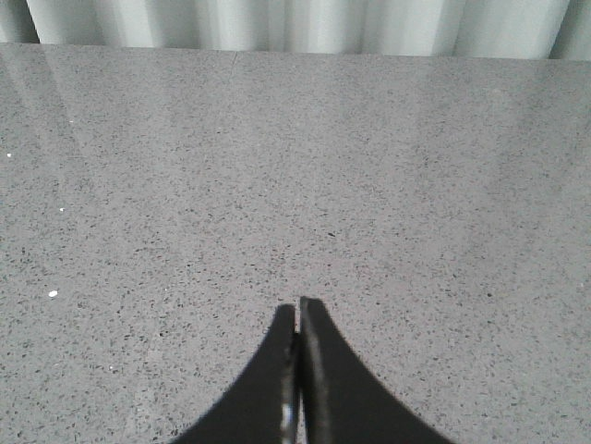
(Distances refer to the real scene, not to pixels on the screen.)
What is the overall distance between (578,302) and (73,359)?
0.348m

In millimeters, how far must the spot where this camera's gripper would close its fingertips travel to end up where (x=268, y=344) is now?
27

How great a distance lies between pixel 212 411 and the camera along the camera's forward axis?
0.070 m

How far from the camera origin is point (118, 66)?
0.595m

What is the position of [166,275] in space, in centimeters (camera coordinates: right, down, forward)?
(-9.4, 4.8, 34.1)

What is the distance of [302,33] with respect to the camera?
2.083 feet

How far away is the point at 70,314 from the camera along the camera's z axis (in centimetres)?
31.4

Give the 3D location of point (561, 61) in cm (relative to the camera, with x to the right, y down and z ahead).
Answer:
(37.2, -20.6, 63.3)

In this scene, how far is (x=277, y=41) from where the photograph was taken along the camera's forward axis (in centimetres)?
65.5

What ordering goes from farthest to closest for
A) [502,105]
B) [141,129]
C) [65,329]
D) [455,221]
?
[502,105], [141,129], [455,221], [65,329]

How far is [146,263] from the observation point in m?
0.349

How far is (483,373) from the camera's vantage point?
11.37 inches

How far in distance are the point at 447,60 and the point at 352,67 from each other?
0.441 feet

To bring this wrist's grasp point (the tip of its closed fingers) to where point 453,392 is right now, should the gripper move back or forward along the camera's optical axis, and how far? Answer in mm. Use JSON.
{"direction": "forward", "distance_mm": 162}

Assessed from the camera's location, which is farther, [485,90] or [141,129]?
[485,90]

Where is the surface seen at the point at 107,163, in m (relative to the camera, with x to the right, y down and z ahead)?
(-0.179, -0.046, 0.441)

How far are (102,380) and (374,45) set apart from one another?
55.9cm

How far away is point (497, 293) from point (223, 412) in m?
0.311

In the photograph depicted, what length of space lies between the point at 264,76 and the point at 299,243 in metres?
0.297

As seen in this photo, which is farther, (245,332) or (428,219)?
(428,219)

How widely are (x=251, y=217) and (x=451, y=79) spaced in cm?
35.7

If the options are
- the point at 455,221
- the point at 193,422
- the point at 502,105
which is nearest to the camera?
the point at 193,422

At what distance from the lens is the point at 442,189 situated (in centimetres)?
42.2

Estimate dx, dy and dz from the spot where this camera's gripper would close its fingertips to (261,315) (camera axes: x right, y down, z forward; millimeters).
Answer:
(-24, 41, 200)

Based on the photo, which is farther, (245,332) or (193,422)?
(245,332)

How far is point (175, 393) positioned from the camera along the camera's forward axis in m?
0.275

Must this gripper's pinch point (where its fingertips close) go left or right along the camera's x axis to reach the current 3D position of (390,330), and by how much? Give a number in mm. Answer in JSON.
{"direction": "right", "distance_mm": 63}
